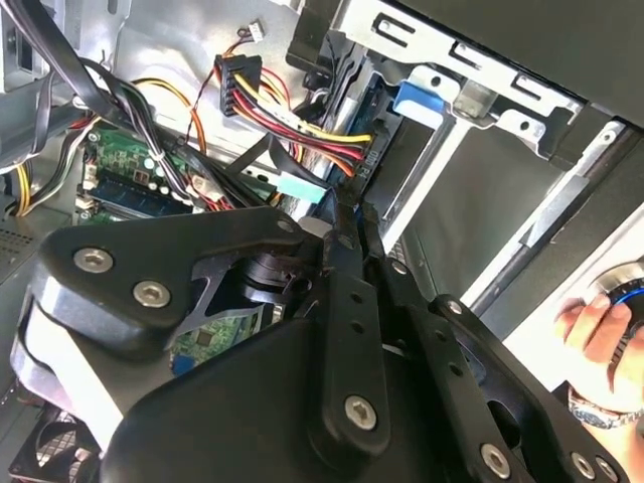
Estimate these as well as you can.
Q1. Which image direction, right or left, takes a centred tool away from the blue plastic latch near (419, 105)?
A1. left

Q2. Which way should the gripper drift, right or left, to bump into the blue plastic latch?
A2. right

